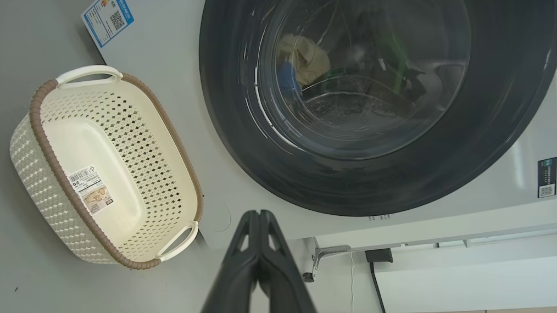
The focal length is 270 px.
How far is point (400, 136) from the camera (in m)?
0.427
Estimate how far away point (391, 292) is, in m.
3.745
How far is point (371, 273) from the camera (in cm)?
364.6
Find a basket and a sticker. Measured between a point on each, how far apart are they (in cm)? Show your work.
Basket: at (101, 165), depth ≈ 49.8 cm
Sticker: at (106, 15), depth ≈ 48.7 cm
Difference across the image ≈ 28.0 cm
Depth difference = 49.8 − 48.7 = 1.1 cm
Straight-line distance = √(difference across the image² + depth difference²) = √(28.0² + 1.1²) = 28.0 cm
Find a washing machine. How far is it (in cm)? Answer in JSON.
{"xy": [378, 106], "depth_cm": 43.5}
